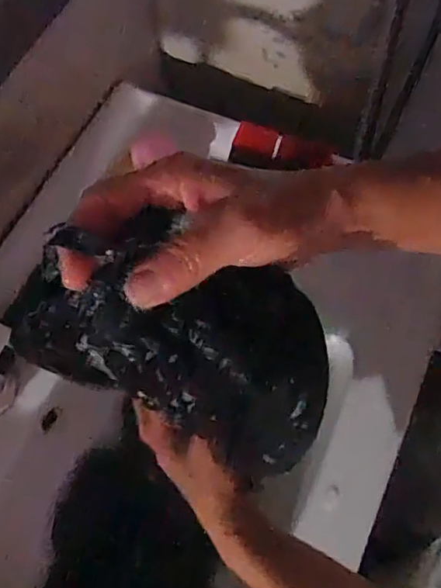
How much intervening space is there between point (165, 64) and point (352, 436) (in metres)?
0.545

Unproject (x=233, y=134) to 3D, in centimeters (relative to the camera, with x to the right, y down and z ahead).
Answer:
(1.6, -19.5, 67.0)

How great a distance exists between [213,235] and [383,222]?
0.350 ft

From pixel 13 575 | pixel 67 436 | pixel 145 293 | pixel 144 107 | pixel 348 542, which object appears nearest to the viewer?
pixel 145 293

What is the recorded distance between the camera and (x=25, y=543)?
57.2 centimetres

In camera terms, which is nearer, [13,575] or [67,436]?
[13,575]

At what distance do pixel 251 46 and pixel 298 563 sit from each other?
1.848 feet

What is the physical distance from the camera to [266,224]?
0.894ft

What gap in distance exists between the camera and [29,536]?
57.6 centimetres

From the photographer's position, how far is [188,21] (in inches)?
26.80

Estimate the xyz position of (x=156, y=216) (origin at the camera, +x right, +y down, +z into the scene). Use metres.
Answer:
(-0.030, -0.038, 0.267)

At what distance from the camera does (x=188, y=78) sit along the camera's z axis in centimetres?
76.0

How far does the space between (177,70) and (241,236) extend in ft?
1.861

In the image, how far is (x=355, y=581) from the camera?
0.395 m

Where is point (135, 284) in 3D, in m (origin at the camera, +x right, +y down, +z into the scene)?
(-0.040, -0.005, 0.263)

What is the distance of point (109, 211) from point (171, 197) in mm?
30

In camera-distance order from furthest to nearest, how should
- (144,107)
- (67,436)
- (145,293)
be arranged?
(144,107)
(67,436)
(145,293)

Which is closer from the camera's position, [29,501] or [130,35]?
[29,501]

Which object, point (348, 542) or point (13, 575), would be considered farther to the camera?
point (13, 575)

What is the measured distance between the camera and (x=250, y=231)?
270mm

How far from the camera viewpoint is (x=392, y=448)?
48.5 cm

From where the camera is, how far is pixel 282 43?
2.099 feet

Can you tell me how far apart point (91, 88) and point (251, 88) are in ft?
0.830
